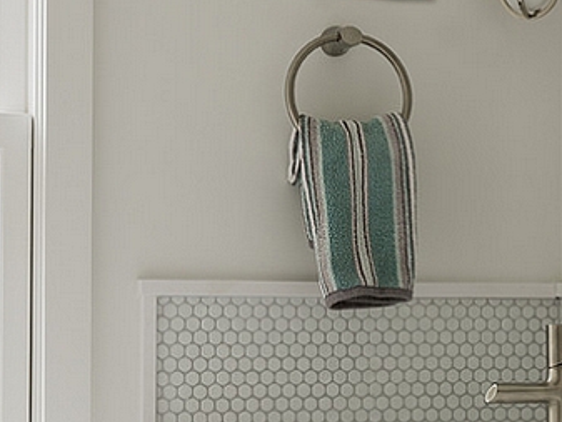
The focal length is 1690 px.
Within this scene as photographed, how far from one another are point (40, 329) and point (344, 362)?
465 mm

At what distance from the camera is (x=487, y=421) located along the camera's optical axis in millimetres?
2704

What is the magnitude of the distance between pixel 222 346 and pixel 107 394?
187 mm

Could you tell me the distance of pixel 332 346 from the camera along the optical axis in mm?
2631

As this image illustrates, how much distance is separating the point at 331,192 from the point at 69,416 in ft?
1.68

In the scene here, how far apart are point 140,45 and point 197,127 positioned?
149 millimetres

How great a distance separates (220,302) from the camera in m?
2.59

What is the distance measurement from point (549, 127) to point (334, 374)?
1.78 feet

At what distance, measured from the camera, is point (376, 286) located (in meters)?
2.49

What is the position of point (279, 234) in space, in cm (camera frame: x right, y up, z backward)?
(0, -4, -264)

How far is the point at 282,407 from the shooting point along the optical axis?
2.60 m

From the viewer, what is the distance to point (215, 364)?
2.59 m

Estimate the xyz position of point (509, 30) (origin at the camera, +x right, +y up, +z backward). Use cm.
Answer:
(37, 29, -275)

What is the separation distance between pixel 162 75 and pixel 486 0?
54 centimetres

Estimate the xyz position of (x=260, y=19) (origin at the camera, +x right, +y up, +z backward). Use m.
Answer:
(-0.03, 0.30, -2.65)

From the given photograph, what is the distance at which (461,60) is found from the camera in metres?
2.73

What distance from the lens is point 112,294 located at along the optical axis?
258 cm

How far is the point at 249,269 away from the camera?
2618 mm
